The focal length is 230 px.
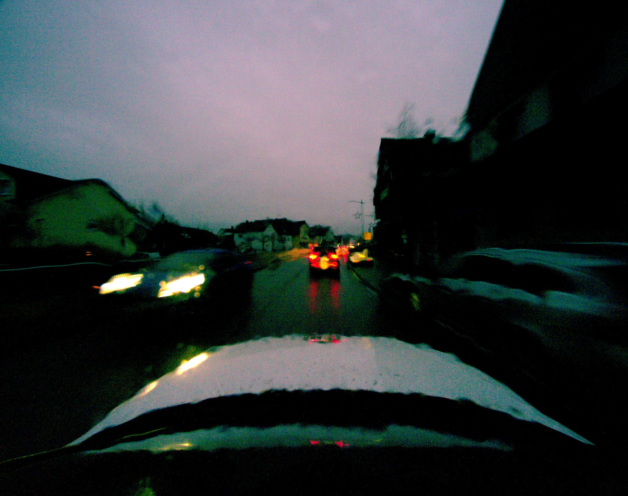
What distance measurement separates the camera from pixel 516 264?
2499mm

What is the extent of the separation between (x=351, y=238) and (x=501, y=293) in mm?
47633

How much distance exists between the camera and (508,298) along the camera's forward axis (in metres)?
2.39

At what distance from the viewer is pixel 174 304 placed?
481 cm

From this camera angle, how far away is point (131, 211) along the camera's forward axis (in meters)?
28.8

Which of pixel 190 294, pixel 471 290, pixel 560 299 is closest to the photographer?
pixel 560 299

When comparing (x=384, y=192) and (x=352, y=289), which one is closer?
(x=384, y=192)

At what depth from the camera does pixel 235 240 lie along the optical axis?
70778 millimetres

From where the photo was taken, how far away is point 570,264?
2.03m

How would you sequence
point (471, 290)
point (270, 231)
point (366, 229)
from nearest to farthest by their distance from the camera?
1. point (471, 290)
2. point (366, 229)
3. point (270, 231)

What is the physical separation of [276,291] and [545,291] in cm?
710

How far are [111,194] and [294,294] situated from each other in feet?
98.1

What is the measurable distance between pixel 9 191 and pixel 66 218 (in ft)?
12.3

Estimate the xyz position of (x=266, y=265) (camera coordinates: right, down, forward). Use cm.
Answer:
(-425, 149, 1921)

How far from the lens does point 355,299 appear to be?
6.82 m

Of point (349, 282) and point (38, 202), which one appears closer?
point (349, 282)

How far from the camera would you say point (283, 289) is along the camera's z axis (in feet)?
28.4

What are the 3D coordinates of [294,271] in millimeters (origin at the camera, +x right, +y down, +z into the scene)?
(-1559, 1561, 15230)

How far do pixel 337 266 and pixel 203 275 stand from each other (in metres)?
8.61

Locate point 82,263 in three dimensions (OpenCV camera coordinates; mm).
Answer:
(-6612, 461, 6575)

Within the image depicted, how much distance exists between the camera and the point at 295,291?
8.19 metres

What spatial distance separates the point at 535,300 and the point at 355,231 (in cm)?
4814

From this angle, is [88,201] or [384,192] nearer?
[384,192]
